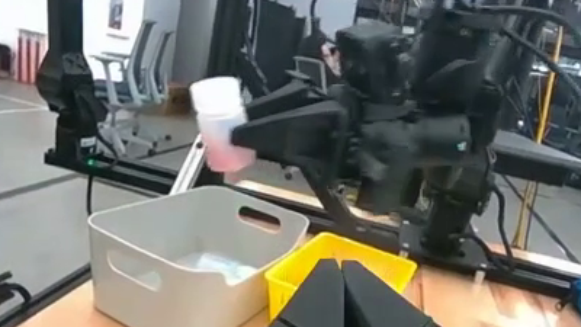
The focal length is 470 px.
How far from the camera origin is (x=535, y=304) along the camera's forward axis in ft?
1.919

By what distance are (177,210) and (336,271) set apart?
431mm

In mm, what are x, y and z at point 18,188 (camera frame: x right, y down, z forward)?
(-1556, 143, 2691)

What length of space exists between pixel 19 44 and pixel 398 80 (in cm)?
538.5

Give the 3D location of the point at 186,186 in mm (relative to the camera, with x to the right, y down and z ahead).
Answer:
(-143, 33, 648)

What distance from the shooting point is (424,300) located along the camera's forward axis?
0.542 m

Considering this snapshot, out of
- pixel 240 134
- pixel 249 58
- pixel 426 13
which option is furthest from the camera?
pixel 249 58

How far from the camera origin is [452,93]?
0.375m

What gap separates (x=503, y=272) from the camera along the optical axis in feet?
2.064

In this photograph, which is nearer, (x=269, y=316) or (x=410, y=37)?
(x=410, y=37)

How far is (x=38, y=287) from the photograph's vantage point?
16.97 inches

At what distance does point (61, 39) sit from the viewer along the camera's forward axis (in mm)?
691

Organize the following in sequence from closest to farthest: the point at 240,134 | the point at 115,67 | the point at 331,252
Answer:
1. the point at 240,134
2. the point at 331,252
3. the point at 115,67

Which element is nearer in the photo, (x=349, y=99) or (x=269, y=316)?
(x=349, y=99)

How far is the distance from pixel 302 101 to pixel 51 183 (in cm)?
289.8

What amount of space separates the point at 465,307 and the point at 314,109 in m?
0.355

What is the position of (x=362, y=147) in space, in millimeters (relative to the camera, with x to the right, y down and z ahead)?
(49, -11, 320)

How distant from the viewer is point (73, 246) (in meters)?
2.149

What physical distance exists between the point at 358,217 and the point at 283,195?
0.440 feet

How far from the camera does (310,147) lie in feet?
1.092

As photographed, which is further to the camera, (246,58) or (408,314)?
(246,58)

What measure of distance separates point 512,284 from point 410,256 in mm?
144

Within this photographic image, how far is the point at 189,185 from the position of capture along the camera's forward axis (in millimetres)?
655
